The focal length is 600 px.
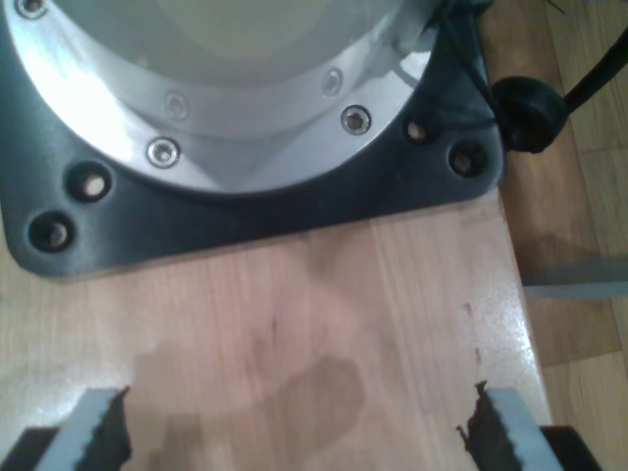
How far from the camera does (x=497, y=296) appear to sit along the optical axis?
0.617ft

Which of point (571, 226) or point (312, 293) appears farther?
point (571, 226)

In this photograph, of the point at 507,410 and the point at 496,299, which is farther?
the point at 496,299

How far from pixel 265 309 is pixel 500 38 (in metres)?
0.976

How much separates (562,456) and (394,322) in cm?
7.8

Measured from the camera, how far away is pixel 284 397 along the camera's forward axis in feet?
0.586

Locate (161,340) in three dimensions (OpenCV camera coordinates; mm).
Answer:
(-45, 29, 175)

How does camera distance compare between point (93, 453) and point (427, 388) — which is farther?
point (427, 388)

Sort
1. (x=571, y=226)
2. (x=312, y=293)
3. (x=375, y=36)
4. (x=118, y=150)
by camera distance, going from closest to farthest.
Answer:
(x=375, y=36) → (x=118, y=150) → (x=312, y=293) → (x=571, y=226)

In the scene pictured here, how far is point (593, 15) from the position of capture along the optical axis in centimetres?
105.0

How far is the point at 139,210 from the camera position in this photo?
0.169 meters

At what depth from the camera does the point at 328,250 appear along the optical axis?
0.601 feet

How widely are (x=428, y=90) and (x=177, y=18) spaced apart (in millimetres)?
104

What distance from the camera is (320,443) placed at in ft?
0.587

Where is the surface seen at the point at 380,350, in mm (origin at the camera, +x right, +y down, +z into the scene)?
(20, 34, 183)

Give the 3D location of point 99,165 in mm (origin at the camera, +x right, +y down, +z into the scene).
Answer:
(-59, -20, 164)

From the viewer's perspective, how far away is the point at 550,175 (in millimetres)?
1009

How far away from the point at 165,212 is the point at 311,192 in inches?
1.61

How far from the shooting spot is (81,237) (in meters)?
0.169

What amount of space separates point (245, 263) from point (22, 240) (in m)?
0.062

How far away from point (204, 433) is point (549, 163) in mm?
955

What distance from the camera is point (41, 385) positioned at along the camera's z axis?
0.559ft

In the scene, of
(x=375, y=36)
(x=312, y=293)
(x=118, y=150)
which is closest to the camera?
(x=375, y=36)
